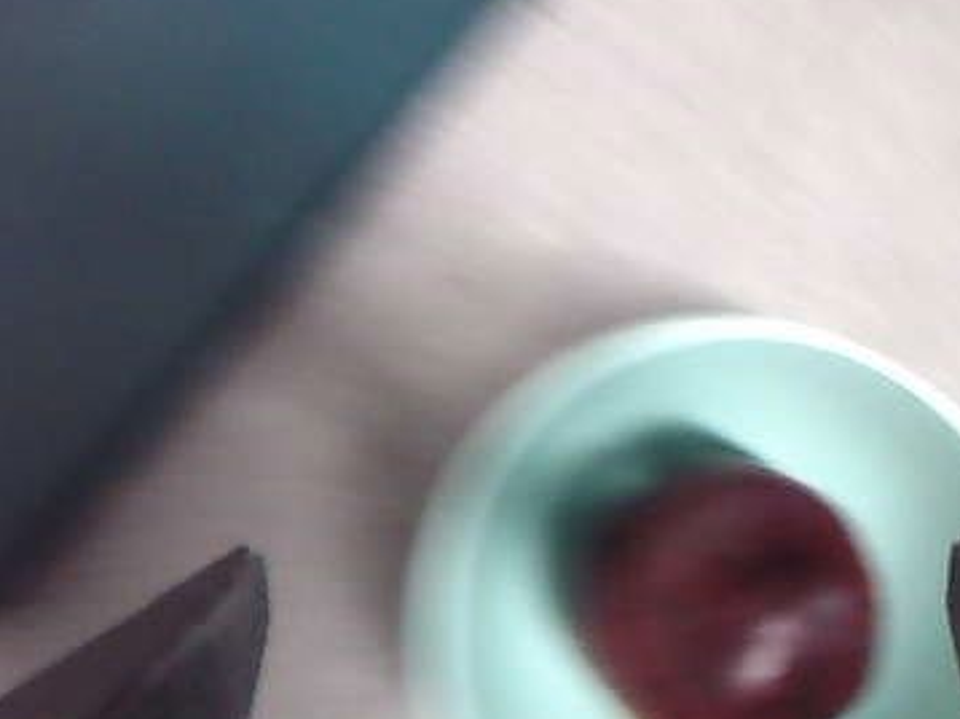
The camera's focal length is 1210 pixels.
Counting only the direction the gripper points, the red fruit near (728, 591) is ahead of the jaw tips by 86 mm.
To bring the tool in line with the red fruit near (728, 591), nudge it right.
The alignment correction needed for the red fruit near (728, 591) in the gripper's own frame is 20 mm to the right and 62 mm down.
